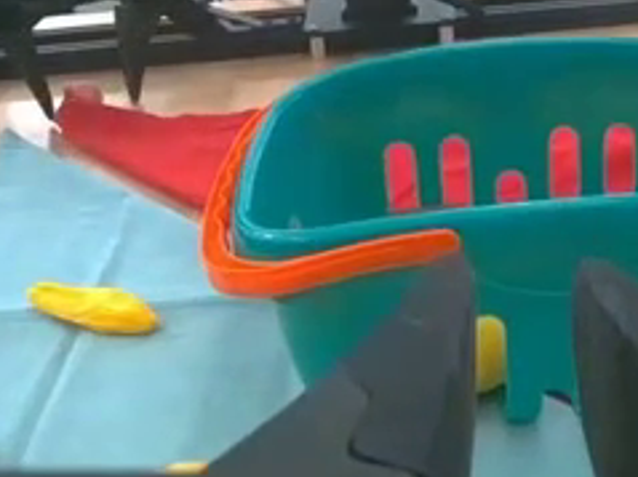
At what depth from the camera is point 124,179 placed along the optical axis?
552 millimetres

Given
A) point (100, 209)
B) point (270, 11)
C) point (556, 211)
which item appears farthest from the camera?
point (270, 11)

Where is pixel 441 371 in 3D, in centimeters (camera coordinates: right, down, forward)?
(1.1, 1.2, 7.6)

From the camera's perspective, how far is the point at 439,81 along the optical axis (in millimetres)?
396

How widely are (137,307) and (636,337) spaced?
0.346m

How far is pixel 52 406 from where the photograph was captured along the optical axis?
0.372 meters

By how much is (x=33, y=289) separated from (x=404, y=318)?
370mm

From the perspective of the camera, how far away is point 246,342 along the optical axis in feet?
1.281

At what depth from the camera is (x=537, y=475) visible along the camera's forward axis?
0.298 meters

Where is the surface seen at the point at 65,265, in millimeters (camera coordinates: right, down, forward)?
(-127, 12, 467)

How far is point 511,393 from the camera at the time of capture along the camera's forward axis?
12.13 inches

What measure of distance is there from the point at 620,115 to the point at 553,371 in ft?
0.495

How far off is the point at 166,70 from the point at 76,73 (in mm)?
78

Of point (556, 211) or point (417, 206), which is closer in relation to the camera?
point (556, 211)

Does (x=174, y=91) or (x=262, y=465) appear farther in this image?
(x=174, y=91)

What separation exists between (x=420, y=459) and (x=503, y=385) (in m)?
0.259

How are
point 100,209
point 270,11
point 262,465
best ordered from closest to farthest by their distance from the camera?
point 262,465 → point 100,209 → point 270,11

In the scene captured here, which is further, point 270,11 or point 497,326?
point 270,11

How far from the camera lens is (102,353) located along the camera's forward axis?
1.313 ft

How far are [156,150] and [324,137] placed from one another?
0.207 m

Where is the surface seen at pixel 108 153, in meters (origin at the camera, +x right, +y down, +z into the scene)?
(-0.133, -0.056, 0.579)

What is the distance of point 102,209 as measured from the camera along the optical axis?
0.519 m

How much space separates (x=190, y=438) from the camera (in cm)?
34.3
